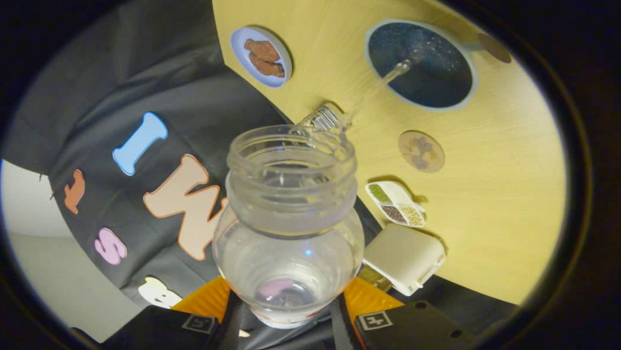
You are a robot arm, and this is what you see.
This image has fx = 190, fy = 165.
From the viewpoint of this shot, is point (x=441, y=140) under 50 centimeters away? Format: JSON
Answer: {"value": true}
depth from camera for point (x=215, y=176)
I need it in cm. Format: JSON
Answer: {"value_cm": 64.4}
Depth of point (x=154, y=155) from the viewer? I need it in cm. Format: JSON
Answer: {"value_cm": 58.4}
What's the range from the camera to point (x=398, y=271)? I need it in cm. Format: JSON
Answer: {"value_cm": 34.1}
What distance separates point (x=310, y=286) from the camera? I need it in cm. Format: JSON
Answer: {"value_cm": 7.5}
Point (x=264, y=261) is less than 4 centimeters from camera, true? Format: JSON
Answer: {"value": false}
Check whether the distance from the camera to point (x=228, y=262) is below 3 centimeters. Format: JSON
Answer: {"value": false}
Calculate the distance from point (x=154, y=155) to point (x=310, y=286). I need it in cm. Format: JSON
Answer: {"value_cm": 81.4}
